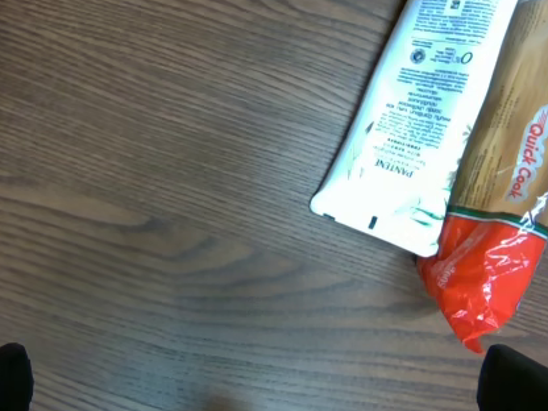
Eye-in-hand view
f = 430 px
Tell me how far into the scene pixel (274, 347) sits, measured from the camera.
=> 27.3 centimetres
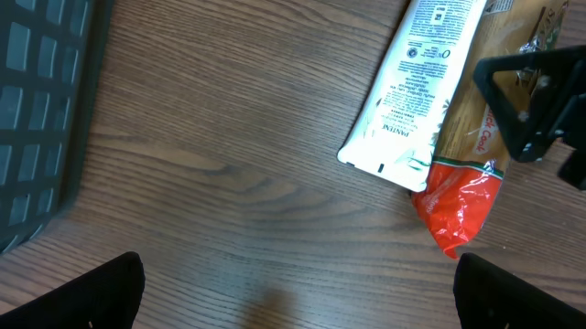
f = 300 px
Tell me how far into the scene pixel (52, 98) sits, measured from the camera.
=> 21.6 centimetres
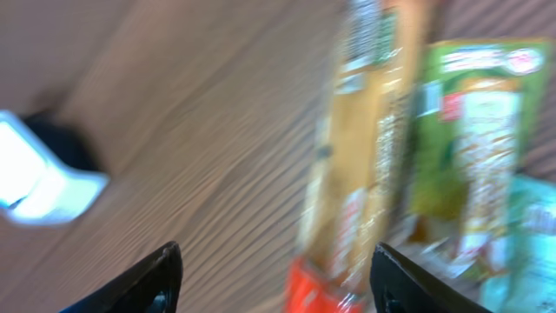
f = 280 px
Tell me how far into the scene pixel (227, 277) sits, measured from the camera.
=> 27.5 centimetres
